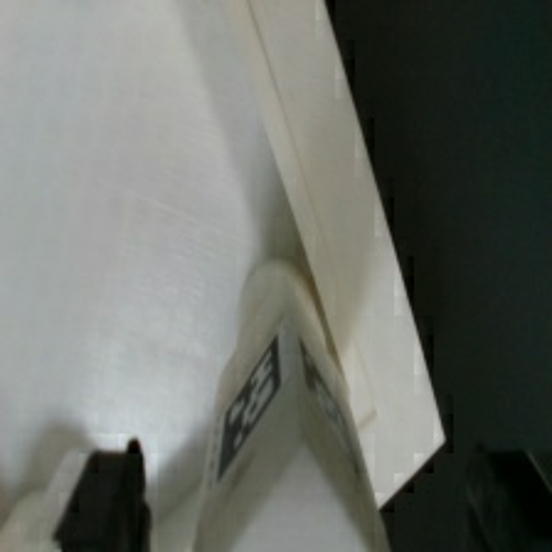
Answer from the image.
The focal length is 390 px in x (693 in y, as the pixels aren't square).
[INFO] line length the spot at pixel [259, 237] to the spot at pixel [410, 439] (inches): 2.8
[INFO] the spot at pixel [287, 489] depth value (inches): 2.9
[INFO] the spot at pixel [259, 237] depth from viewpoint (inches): 6.2
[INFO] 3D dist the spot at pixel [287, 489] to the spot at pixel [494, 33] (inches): 5.5
